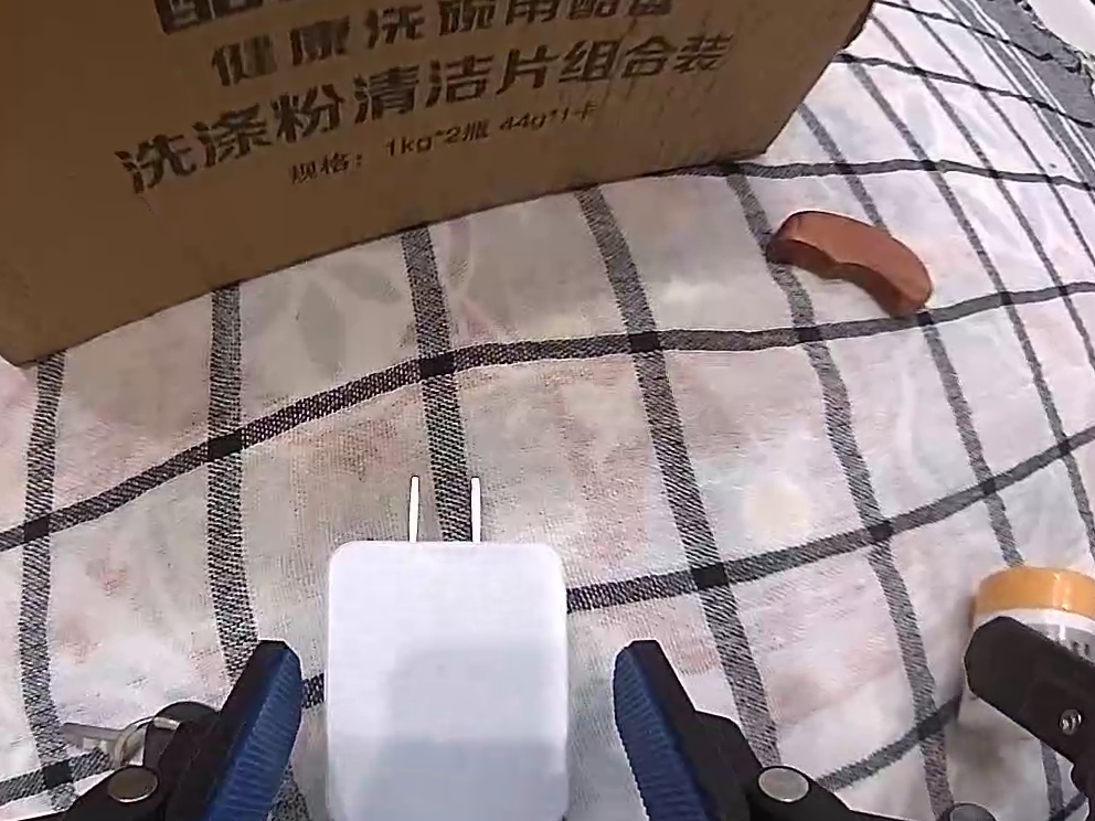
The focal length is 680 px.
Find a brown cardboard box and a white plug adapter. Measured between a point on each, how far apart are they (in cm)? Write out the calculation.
Brown cardboard box: at (125, 24), depth ≈ 7.5 cm
White plug adapter: at (444, 637), depth ≈ 11.8 cm
Difference across the image ≈ 10.7 cm
Depth difference = 11.8 - 7.5 = 4.3 cm
Straight-line distance = sqrt(difference across the image^2 + depth difference^2) = sqrt(10.7^2 + 4.3^2) = 11.5 cm
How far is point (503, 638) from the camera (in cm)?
11.9
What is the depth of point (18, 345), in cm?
13.8
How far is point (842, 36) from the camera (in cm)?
12.8
